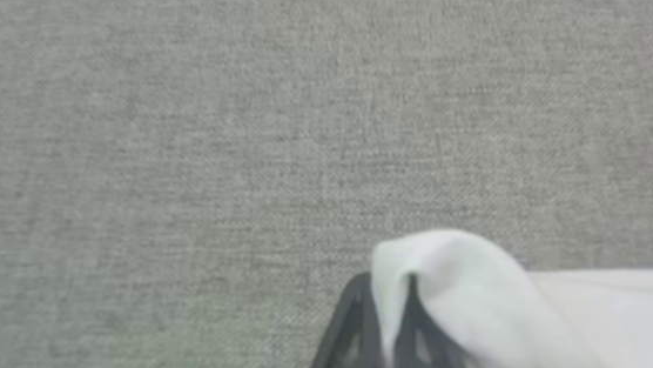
measured depth of point (8, 336) - 0.108 m
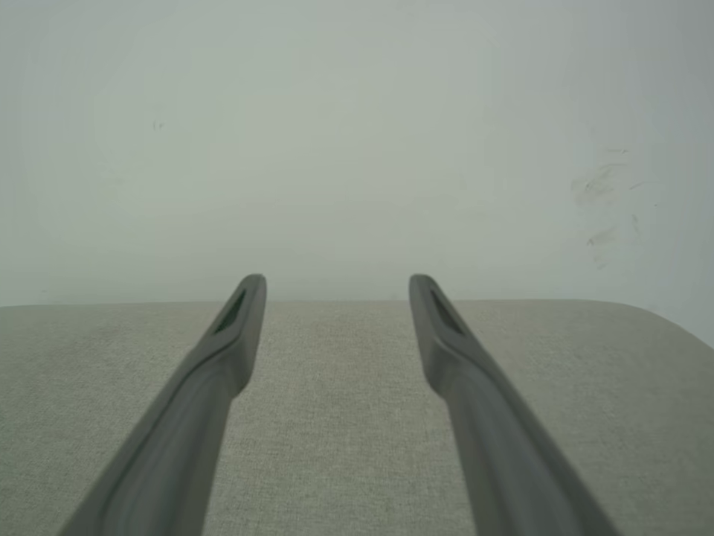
measured depth of point (632, 119) - 0.559 m
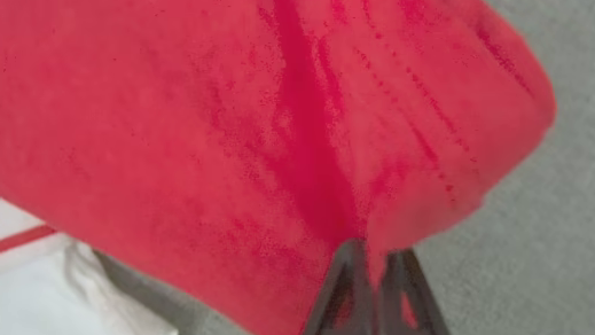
measured depth of point (480, 76) - 0.157 m
